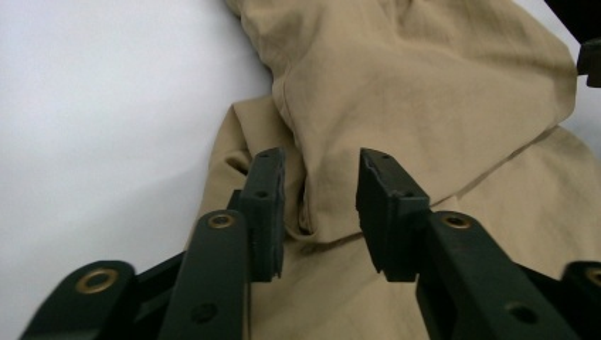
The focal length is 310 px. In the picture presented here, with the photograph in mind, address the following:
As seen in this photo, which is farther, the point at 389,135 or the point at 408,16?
the point at 408,16

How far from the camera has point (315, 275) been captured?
0.119 meters

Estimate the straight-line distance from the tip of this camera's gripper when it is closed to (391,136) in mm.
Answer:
67

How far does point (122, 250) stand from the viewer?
12.2 centimetres

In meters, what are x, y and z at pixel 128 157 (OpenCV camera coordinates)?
(-0.077, -0.005, 0.137)

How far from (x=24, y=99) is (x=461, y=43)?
25.6cm

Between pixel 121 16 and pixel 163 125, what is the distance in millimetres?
69

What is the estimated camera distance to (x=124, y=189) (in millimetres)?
131

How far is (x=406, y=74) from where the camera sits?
0.571ft

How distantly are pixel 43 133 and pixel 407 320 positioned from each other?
0.176 metres

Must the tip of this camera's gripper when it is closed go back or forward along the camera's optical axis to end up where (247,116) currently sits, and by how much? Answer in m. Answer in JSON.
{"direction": "forward", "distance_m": 0.044}

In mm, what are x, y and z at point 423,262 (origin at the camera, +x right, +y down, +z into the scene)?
(31, 23, 78)

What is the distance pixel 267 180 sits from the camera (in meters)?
0.085

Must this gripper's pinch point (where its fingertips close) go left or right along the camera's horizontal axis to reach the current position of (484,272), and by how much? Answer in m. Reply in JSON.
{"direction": "right", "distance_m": 0.025}

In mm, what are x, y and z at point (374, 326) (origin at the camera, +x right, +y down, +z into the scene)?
(30, 63, 124)

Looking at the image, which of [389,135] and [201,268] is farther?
[389,135]

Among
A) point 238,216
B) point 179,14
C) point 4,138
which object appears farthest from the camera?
point 179,14

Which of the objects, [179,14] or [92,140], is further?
[179,14]

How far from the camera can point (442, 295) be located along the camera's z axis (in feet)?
0.230

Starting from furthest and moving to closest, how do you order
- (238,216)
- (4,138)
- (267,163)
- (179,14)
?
(179,14) > (4,138) > (267,163) > (238,216)

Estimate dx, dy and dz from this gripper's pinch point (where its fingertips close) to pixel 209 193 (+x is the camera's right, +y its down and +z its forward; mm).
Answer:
(-50, 8, 23)

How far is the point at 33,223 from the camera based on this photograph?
0.378 feet

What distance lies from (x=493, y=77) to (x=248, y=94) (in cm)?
16.5

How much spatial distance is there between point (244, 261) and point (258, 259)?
1.9 cm

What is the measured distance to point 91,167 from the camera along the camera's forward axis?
130 mm

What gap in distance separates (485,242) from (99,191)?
138mm

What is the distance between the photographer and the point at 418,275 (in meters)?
0.079
